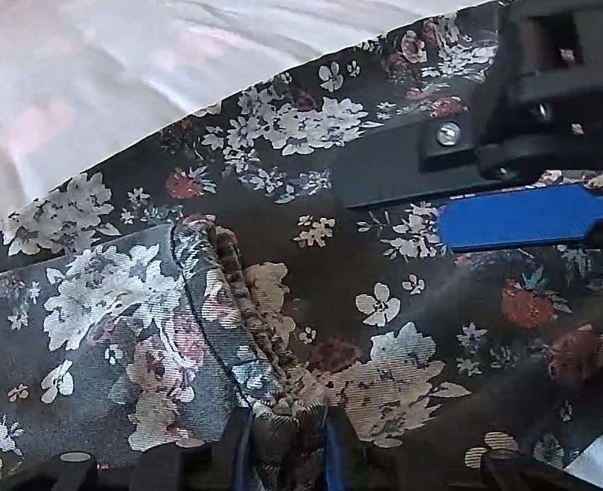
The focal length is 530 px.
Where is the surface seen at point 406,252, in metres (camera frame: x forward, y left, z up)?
(0.211, -0.042, -0.003)

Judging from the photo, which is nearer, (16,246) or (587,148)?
(587,148)

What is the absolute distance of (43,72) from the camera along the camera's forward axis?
0.413m

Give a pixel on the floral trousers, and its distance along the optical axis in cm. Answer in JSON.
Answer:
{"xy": [361, 263], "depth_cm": 20.9}

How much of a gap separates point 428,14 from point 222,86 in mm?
195

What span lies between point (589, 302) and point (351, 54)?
198mm

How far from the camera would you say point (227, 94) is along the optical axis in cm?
32.5

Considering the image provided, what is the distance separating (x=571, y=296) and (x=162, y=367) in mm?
152

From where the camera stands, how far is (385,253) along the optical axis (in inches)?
8.35

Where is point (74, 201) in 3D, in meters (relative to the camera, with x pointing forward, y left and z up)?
(0.242, 0.111, 0.023)

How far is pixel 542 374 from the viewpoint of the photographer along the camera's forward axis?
15.8 centimetres

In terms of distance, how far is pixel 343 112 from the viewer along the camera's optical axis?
28.6 centimetres

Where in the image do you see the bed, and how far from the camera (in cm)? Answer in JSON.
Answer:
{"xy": [148, 29], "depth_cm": 44.7}

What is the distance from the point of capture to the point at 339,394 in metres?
0.169

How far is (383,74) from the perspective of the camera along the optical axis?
304 millimetres

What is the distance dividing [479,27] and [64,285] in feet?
1.021

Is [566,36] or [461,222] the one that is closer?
[566,36]

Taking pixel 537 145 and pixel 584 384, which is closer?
pixel 537 145

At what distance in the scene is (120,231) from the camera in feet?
0.789
